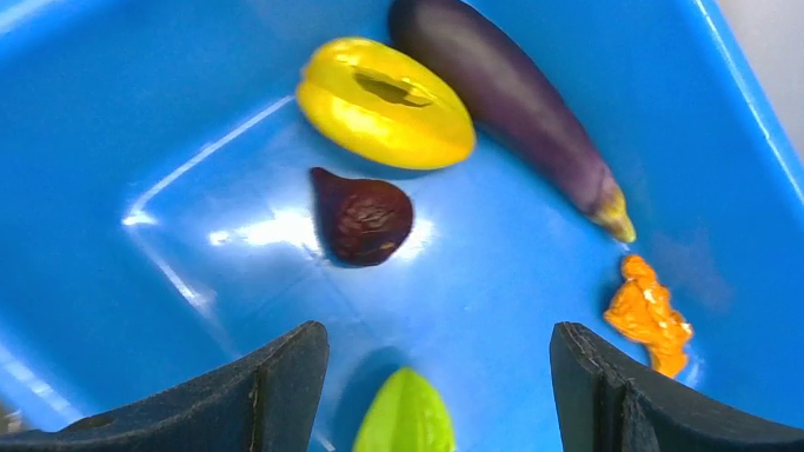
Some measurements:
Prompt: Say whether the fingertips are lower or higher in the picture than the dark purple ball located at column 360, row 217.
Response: Lower.

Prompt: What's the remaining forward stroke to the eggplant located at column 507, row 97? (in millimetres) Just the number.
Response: 171

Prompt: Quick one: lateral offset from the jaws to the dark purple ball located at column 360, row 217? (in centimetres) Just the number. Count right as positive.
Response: -4.2

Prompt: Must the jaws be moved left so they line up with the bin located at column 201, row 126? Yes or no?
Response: Yes.

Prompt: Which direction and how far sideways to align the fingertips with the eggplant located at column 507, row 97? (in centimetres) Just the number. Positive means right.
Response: 3.5

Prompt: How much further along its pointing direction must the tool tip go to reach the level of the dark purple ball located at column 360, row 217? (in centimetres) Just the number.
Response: 10.1

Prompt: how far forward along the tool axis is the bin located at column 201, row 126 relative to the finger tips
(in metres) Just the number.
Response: 0.145

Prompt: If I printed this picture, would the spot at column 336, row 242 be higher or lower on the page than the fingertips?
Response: Higher.

